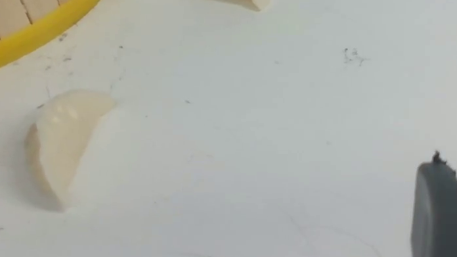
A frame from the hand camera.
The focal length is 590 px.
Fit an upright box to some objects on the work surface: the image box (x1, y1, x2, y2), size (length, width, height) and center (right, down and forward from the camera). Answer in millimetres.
1. white dumpling: [24, 90, 116, 210], [56, 18, 25], [-74, 2, 285] mm

